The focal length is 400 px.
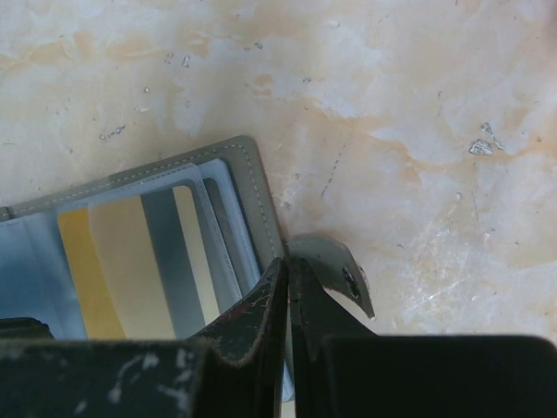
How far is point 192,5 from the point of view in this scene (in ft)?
0.498

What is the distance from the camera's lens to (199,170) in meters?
0.154

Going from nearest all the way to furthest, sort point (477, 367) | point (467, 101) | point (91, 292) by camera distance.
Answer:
point (477, 367)
point (467, 101)
point (91, 292)

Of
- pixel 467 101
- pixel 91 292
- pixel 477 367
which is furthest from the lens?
pixel 91 292

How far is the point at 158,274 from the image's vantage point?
156mm

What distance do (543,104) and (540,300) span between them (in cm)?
7.2

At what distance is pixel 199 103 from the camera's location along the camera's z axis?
15.5cm

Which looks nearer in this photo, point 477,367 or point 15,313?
point 477,367

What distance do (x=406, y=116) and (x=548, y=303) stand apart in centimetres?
8.8

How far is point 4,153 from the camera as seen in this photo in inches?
6.65

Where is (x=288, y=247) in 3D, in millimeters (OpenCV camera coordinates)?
(4, 15, 154)

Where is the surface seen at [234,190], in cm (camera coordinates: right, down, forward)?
(-1.7, -0.7, 15.4)

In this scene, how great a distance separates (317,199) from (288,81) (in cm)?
4.5

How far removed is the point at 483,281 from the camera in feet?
0.477

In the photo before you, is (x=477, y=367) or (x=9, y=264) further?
(x=9, y=264)

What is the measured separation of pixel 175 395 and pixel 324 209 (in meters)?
0.123

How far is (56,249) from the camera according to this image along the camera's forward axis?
0.537 feet

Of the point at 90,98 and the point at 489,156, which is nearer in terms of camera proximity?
the point at 489,156

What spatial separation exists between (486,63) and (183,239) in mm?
128

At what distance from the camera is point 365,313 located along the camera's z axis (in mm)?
153

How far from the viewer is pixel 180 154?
0.158 meters

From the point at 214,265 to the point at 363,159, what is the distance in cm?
6.9

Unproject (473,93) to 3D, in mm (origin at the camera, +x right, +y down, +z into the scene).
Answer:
(70, -42, 140)
